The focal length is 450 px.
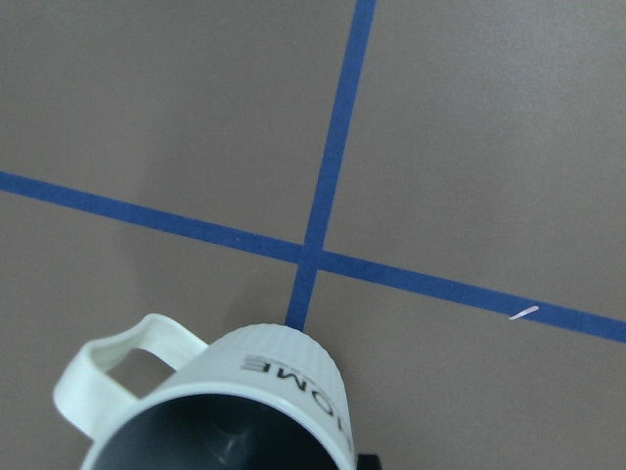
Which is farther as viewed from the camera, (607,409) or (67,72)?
(67,72)

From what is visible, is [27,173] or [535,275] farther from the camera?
[27,173]

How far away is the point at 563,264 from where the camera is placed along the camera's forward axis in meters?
0.21

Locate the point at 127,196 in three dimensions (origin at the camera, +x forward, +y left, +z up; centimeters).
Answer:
(23.3, 9.6, 1.9)

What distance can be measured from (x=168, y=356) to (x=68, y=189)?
4.03 inches

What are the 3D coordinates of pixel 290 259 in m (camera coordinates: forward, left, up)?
(0.225, 0.012, -0.013)

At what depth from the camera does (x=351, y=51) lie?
0.738 ft

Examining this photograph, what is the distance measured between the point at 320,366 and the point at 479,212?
10.8 cm

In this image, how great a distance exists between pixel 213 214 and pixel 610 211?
0.19 m

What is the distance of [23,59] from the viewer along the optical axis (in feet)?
0.79

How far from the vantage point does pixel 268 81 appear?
228 millimetres

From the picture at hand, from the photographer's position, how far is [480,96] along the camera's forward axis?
0.720 ft

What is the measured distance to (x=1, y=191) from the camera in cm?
23.9

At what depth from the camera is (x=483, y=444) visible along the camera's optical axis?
0.708ft

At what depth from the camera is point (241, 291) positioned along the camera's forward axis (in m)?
0.23

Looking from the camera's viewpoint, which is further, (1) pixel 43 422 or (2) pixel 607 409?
(1) pixel 43 422

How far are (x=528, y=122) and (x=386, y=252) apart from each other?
9.2cm

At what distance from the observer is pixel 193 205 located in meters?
0.23

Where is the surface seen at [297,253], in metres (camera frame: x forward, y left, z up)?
(0.225, 0.008, -0.010)

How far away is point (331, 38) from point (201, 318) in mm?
155

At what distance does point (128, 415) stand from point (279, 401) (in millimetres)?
45
